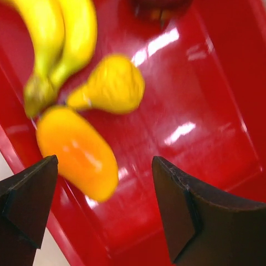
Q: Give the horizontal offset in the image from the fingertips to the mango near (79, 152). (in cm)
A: left 2.8cm
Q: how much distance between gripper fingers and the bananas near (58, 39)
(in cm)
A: roughly 12.9cm
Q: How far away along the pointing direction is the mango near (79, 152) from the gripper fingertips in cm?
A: roughly 4.5cm
